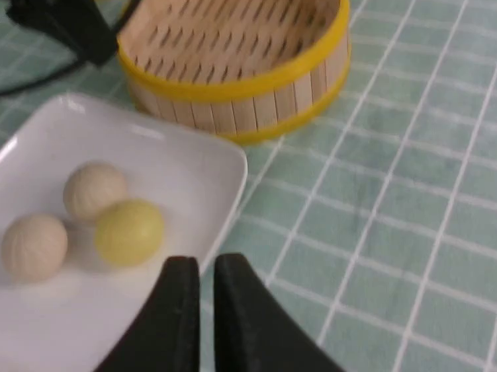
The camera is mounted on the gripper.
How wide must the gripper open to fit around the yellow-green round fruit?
51 millimeters.
